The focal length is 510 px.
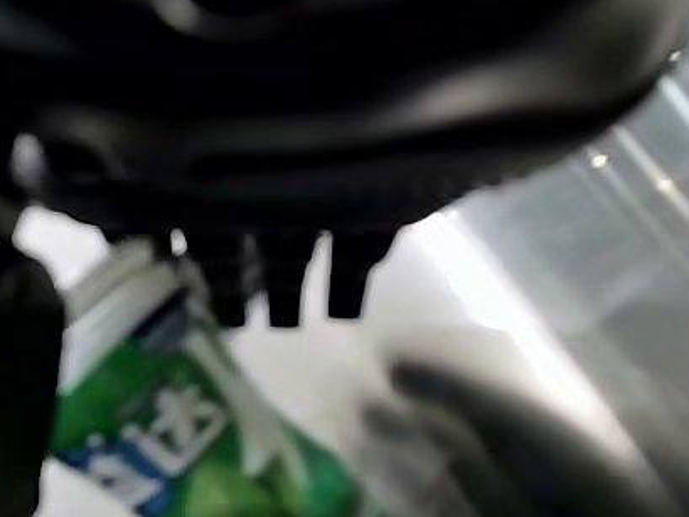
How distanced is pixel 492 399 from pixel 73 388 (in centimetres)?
12.8

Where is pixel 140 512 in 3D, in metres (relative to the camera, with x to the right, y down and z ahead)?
(-0.048, 0.059, 0.108)

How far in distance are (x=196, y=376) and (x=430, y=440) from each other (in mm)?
80

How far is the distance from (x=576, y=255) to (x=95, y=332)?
23.6 centimetres

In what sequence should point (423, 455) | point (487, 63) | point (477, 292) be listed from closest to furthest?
point (487, 63)
point (423, 455)
point (477, 292)

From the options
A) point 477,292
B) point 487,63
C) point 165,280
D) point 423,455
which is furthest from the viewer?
point 477,292

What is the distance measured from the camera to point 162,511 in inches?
4.01

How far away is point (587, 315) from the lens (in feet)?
0.811

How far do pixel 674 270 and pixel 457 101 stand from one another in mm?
240

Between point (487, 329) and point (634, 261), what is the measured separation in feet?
0.273

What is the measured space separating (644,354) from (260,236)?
19.5 cm

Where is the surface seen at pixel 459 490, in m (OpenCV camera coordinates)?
(0.031, 0.062, 0.133)

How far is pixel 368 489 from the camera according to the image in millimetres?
125

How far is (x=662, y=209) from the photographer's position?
273mm

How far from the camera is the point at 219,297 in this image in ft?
0.378

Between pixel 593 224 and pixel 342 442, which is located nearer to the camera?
pixel 342 442

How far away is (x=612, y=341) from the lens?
0.763 ft

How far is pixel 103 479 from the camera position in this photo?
0.347 feet

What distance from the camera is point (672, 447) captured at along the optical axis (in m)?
0.189

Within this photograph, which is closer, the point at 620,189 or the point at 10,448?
the point at 10,448

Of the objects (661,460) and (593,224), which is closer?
(661,460)

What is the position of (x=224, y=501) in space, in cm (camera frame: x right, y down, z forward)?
(-2.5, 5.0, 9.8)

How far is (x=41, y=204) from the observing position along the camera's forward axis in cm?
6.7
